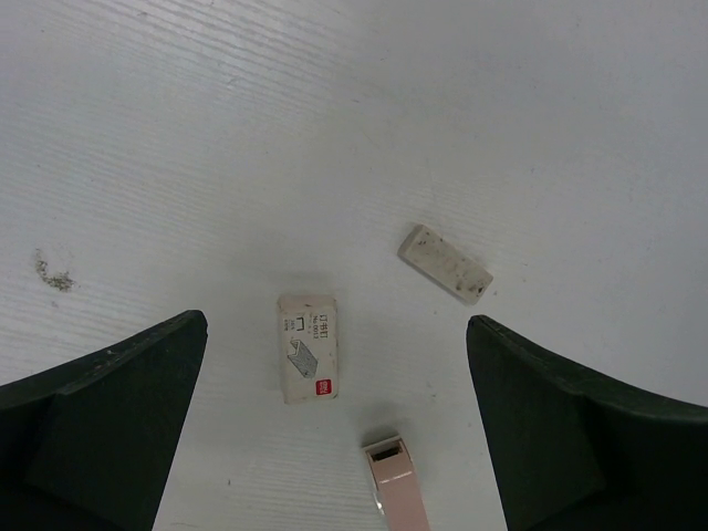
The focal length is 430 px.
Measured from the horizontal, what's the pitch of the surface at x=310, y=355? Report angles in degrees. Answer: 2
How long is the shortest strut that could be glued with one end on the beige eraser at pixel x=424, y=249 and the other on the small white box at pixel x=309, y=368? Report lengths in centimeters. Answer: 4.2
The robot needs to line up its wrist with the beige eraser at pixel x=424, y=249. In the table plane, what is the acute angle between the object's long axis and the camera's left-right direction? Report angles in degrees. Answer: 35
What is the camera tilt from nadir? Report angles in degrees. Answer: 18
